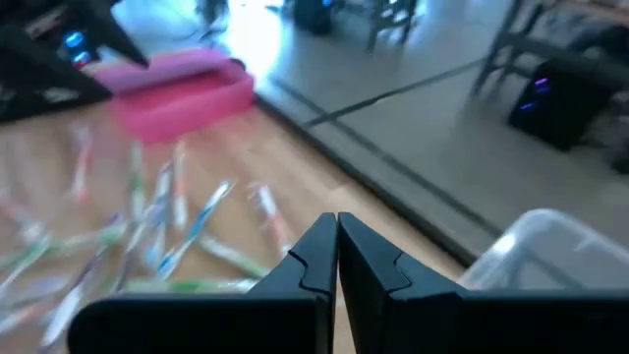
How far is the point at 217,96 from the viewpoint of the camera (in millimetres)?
594

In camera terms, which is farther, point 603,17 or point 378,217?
point 603,17

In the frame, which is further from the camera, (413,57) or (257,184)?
(413,57)

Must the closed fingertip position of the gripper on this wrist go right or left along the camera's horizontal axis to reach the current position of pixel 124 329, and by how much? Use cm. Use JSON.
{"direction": "left", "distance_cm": 3.1}

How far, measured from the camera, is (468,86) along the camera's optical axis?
114.41 inches

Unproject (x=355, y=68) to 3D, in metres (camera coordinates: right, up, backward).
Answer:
(0.392, 0.976, -2.936)

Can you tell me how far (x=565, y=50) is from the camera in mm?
2159

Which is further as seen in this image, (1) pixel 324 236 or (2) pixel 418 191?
(2) pixel 418 191

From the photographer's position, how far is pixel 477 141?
2.268m

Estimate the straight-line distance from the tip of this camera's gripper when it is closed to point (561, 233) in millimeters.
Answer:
292

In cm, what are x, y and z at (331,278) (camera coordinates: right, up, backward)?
(0.4, -2.1, -6.4)

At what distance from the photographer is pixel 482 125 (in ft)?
7.984

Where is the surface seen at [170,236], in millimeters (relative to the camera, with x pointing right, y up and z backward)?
(-184, -80, -412)

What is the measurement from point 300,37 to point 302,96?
4.205ft

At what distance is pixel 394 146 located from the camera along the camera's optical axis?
210.5cm

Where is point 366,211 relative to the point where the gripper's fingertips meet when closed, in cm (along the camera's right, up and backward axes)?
(7.0, -3.8, -37.5)

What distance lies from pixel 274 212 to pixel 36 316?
0.280m

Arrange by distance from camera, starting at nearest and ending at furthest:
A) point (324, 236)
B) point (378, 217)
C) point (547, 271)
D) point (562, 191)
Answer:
point (324, 236)
point (547, 271)
point (378, 217)
point (562, 191)

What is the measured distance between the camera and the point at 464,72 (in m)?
3.127

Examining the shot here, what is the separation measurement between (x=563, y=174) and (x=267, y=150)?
231.0cm

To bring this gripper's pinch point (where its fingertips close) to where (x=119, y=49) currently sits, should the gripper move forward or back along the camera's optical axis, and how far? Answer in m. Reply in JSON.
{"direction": "forward", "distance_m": 0.174}

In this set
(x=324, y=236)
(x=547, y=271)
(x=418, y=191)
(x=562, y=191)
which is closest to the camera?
(x=324, y=236)

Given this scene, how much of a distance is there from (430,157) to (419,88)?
99.3cm

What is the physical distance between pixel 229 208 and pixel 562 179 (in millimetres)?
2361

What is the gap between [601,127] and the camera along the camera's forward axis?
240.0 centimetres

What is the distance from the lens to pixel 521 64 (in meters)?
2.689

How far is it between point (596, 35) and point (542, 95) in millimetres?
645
